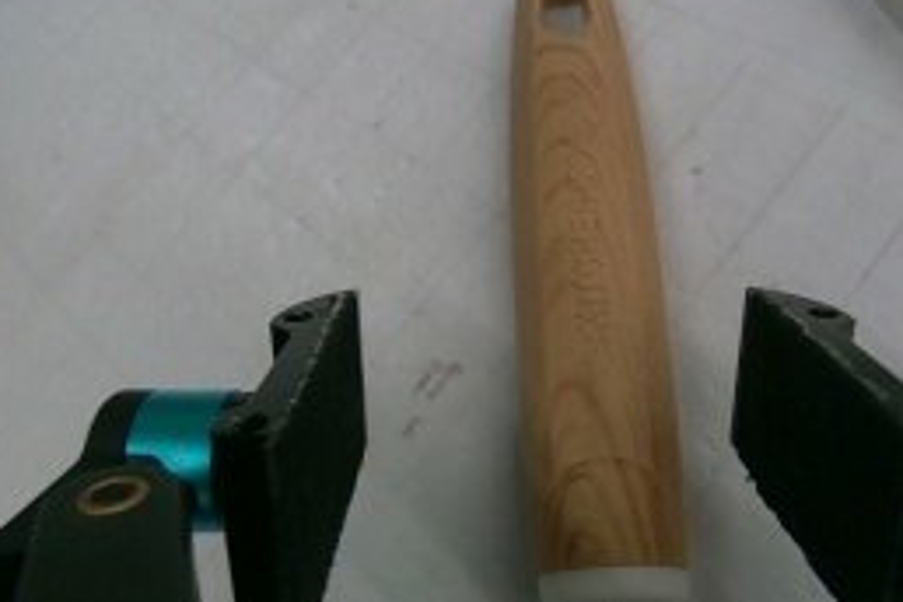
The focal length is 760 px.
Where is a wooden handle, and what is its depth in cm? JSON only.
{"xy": [589, 274], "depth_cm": 11.2}
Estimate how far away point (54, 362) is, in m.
0.16
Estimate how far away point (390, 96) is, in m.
0.16
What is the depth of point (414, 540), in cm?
12.4
